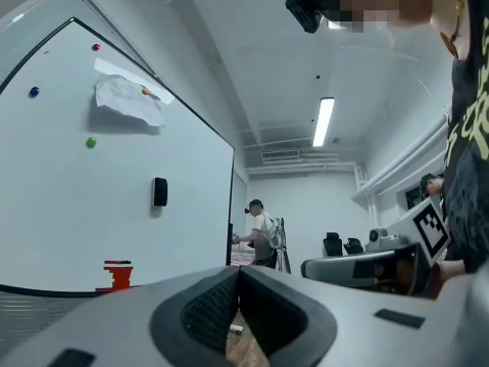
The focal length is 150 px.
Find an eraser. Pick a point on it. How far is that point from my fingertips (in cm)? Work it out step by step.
Where the fingertips would meet: pixel (246, 264), depth ≈ 11.0 cm
Eraser: pixel (160, 191), depth ≈ 53.3 cm
Forward = object depth − fingertip depth = 53.3 − 11.0 = 42.3 cm
Right of the fingertips ≈ -28.6 cm
Down from the fingertips ≈ -6.0 cm
Total distance = √(forward² + right² + down²) = √(42.3² + (-28.6)² + (-6.0)²) = 51.4 cm
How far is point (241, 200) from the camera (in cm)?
392.5
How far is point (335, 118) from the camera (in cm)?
298.9
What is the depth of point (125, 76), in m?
0.431
